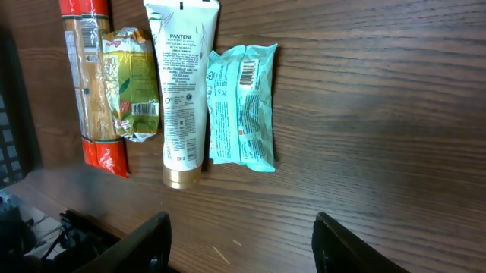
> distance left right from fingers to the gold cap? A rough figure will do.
left 7 cm
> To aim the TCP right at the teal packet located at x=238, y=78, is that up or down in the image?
up
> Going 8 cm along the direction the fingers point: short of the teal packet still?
yes
